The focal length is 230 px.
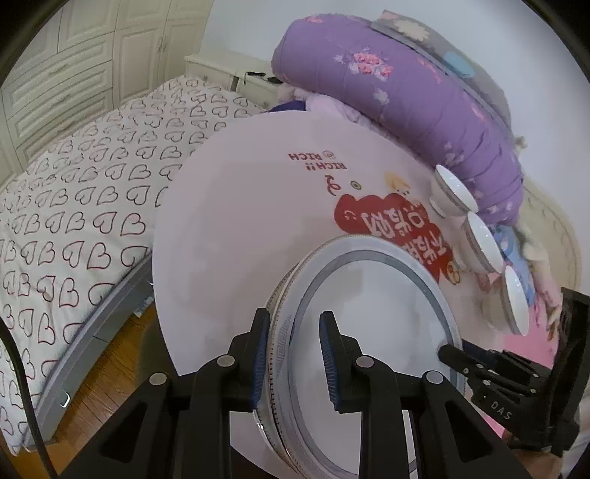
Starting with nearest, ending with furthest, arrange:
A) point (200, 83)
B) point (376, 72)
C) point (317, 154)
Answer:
point (317, 154) < point (376, 72) < point (200, 83)

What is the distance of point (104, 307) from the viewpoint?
47.9cm

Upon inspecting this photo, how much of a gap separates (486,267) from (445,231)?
105mm

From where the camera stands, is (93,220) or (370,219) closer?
(370,219)

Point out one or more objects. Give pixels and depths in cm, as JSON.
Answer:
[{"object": "small white bedside cabinet", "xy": [227, 71], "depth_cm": 103.3}, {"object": "rolled purple floral quilt", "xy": [406, 95], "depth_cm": 51.5}, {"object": "wooden plank floor", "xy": [108, 378], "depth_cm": 55.3}]

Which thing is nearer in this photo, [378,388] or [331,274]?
[378,388]

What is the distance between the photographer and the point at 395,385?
5.9cm

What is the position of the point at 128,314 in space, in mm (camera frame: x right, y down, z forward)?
(-559, 240, 632)

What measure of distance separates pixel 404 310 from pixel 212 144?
0.892 feet

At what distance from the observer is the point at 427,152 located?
62.4 centimetres

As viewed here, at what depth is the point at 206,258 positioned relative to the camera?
193 millimetres

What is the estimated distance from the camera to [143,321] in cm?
72.8

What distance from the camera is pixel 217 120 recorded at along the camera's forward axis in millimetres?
990

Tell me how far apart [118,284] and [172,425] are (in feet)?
2.166

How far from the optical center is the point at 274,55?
596 mm

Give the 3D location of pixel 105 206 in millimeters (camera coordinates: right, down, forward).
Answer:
(-616, -124, 592)

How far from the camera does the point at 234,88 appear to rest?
1.147m

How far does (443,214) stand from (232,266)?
39.0 cm
